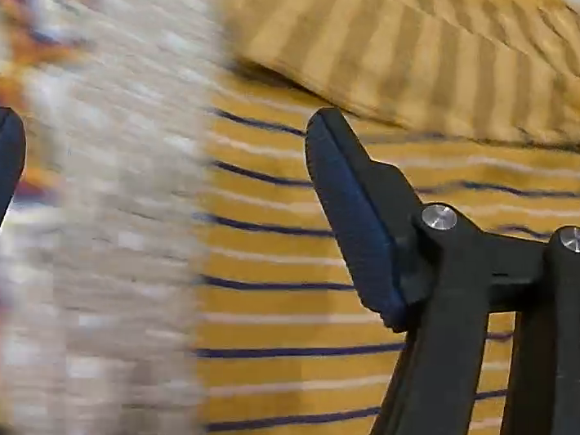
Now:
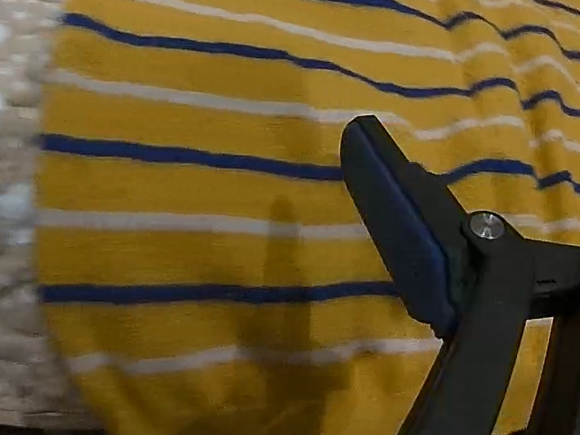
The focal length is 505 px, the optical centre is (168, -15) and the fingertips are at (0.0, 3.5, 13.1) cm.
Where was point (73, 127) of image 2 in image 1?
[214, 342]
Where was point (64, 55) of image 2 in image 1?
[202, 301]
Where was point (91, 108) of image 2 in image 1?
[222, 331]
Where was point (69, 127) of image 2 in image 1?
[212, 343]
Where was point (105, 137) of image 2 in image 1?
[232, 347]
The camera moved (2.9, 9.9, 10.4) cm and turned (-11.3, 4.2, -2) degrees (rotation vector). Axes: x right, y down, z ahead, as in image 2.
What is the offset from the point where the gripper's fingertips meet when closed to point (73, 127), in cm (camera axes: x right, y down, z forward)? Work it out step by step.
Match in image 1: (214, 342)
Lens distortion: too large to triangulate
Estimated depth ~ 14.3 cm
Right of the camera ~ -2.8 cm
Down from the camera ~ 4.2 cm
Offset = (right, down, depth) - fingertips = (-2.8, 4.2, 14.3) - (0.0, 3.5, 13.1) = (-2.8, 0.7, 1.2) cm
Is that point where the fingertips would close? maybe
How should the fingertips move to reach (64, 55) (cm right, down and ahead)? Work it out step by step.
Match in image 1: (202, 301)
Lens distortion: too large to triangulate
Estimated depth ~ 15.7 cm
Right of the camera = (x - centre x) * depth / focal length = (64 - 168) * 15.7 / 505 = -3.2 cm
Down from the camera = (y - centre y) * depth / focal length = (55 - (-15)) * 15.7 / 505 = 2.2 cm
Offset = (right, down, depth) - fingertips = (-3.2, 2.2, 15.7) - (0.0, 3.5, 13.1) = (-3.2, -1.3, 2.6) cm
Is that point where the fingertips would close? no
